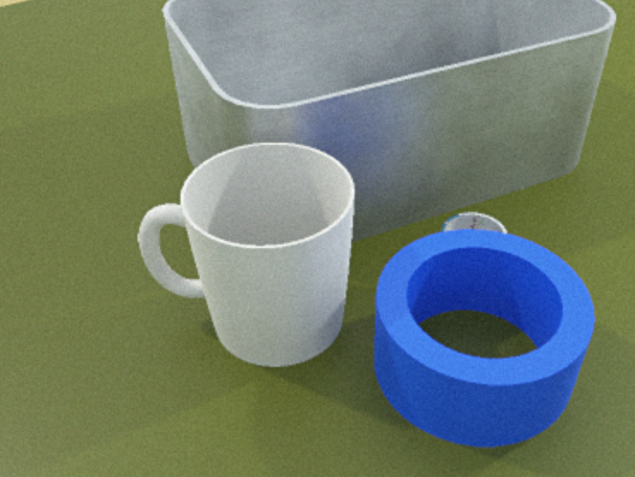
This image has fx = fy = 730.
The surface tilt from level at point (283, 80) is 90 deg.
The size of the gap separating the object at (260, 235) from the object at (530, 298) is 0.7 inches.
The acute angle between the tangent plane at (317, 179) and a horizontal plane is 87 deg.
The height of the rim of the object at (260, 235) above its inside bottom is 3.4 inches.
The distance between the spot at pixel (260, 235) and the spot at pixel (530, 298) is 6.1 inches.
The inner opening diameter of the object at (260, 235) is 3.2 inches.
